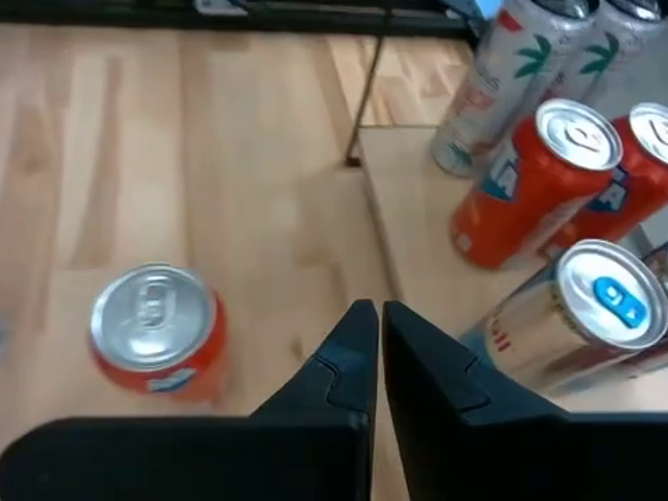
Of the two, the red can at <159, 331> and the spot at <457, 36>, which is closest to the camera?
The red can at <159, 331> is the nearer one.
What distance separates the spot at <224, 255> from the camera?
Looks like 36.7 centimetres.
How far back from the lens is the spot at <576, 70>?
The depth is 30.9 centimetres.
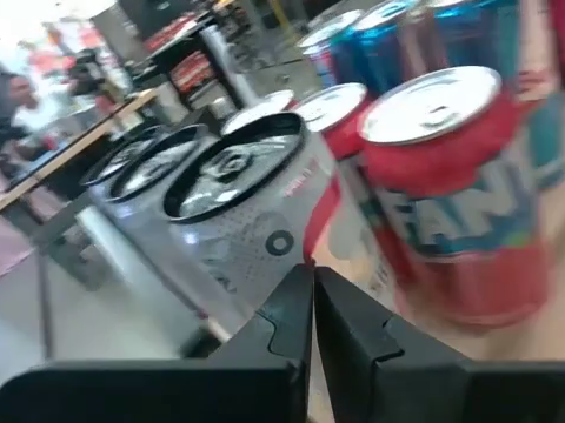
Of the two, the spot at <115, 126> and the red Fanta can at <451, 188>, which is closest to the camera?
The red Fanta can at <451, 188> is the nearer one.
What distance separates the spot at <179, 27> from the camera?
Looks like 302.8 centimetres.
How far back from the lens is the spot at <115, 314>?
The depth is 226.5 centimetres.
